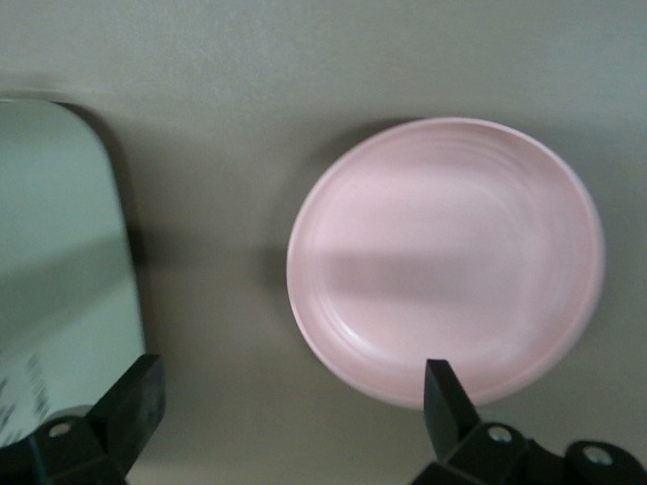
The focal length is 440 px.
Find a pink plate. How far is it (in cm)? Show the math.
Pixel: (445, 261)
Endpoints: (286, 273), (604, 251)
Span in pixels = √((604 − 286)² + (273 − 251)²) = 319 px
Real span ≈ 20.6 cm
Depth = focal length × real span ÷ span in pixels = 440 × 20.6 ÷ 319 = 28.4 cm
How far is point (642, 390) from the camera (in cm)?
32.7
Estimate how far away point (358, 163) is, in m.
0.28
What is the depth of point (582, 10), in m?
0.26
